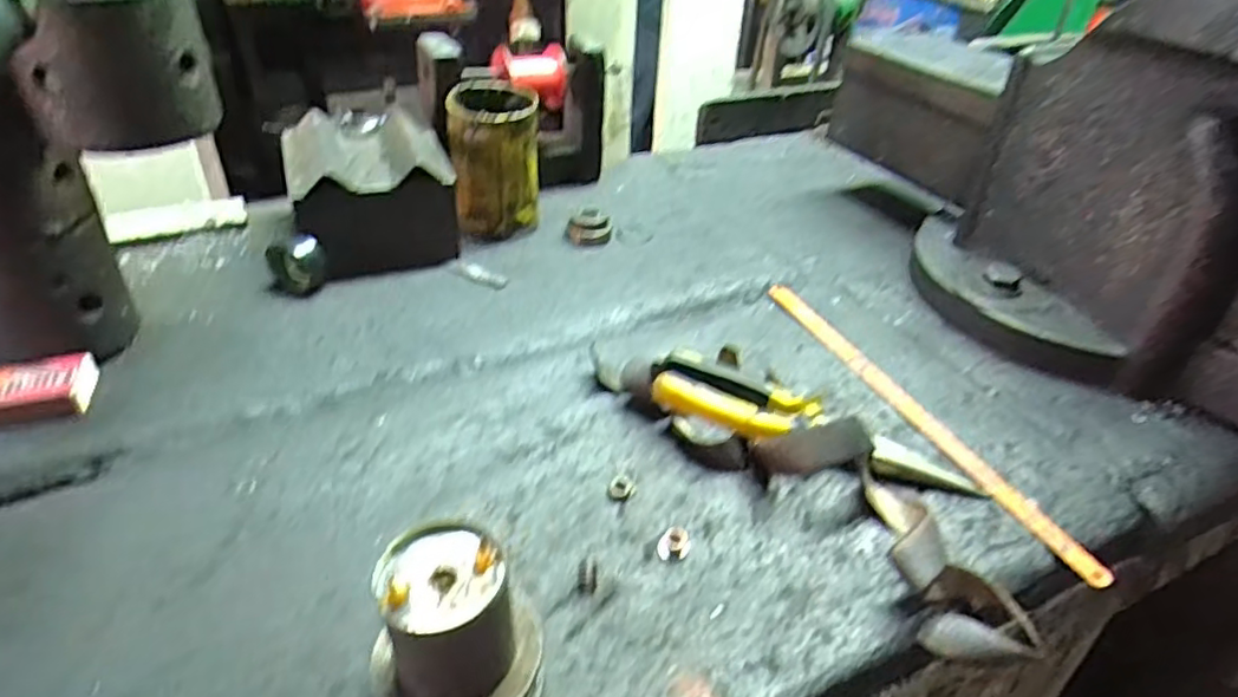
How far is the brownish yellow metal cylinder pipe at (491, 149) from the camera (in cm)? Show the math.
Edge pixels: (491, 78), (491, 241)
Physical size: about 14.3 cm
Size in the image = 241 - 78 = 163 px
Focal length: about 720 px
Distance from the camera = focal length * physical size / size in the image = 720 * 14.3 / 163 = 63.2 cm
